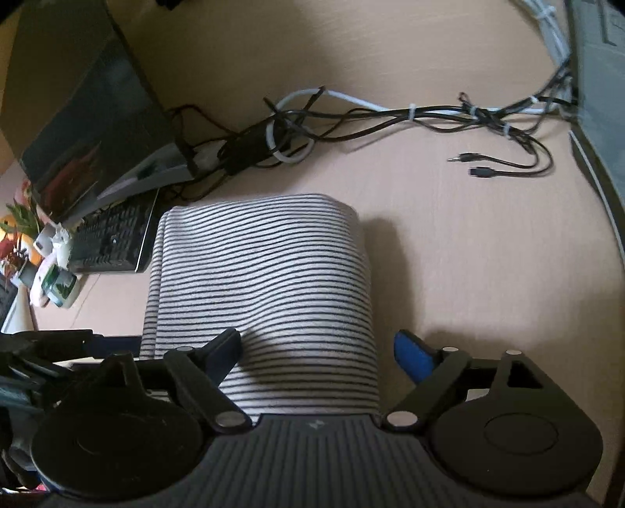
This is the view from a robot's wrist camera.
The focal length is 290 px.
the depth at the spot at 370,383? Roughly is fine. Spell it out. twelve centimetres
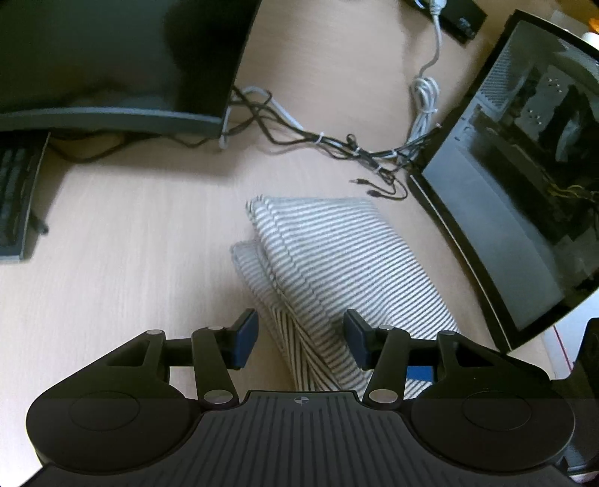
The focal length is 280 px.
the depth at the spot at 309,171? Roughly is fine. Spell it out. thirty-nine centimetres
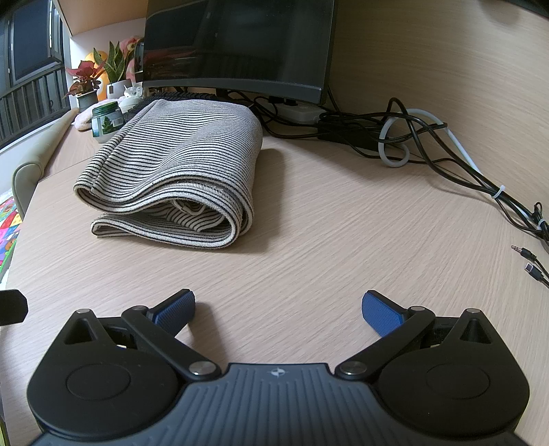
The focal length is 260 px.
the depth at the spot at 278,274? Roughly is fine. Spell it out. seventeen centimetres
